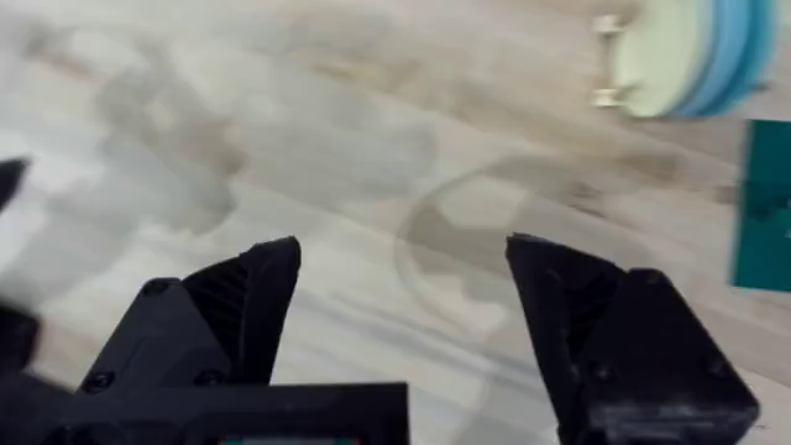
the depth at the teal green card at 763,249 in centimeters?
44 cm
